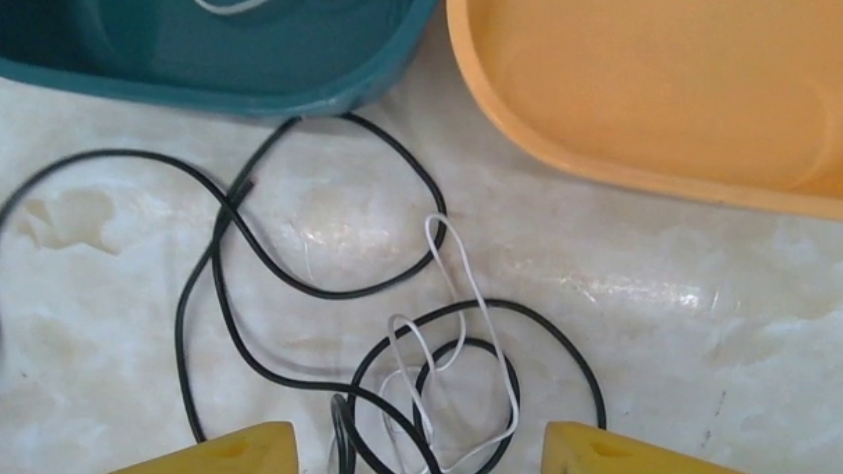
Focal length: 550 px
To line the gripper up with the orange tray located at (667,49) in its own frame, it must move 5.0 centimetres up.
The remaining forward travel before the fingers are even with the teal tray located at (81,7) is 16.4 centimetres.
In the wrist camera view, aligning the jaws with the teal tray located at (81,7) takes a move of 13.2 centimetres to the left and 6.3 centimetres up.
Only counting the approach direction, the orange tray located at (667,49) is forward of the fingertip plane by 14.4 centimetres.
To grasp the orange tray located at (667,49), the jaws have to slide right.
